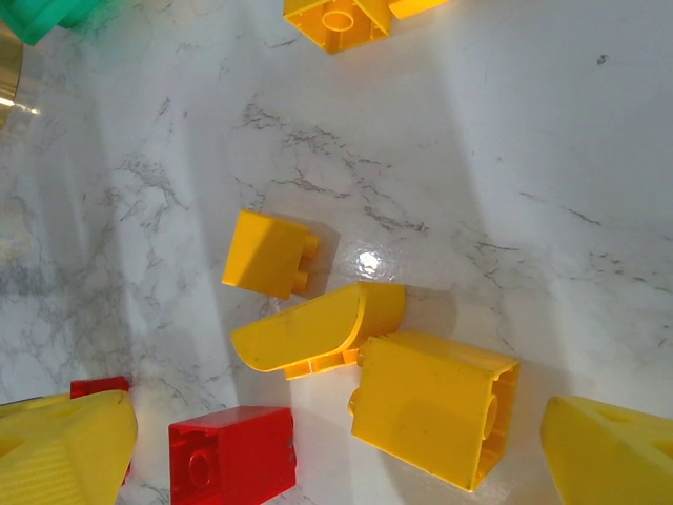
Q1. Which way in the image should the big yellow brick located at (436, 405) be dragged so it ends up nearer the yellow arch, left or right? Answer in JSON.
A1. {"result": "left"}

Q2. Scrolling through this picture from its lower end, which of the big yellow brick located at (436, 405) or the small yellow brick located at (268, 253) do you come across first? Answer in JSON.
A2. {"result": "the big yellow brick"}

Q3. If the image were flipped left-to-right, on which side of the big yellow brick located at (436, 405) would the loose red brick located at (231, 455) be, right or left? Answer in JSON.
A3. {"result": "right"}

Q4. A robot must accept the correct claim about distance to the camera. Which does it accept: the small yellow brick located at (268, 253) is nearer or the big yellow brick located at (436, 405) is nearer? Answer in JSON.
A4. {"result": "the big yellow brick is nearer"}

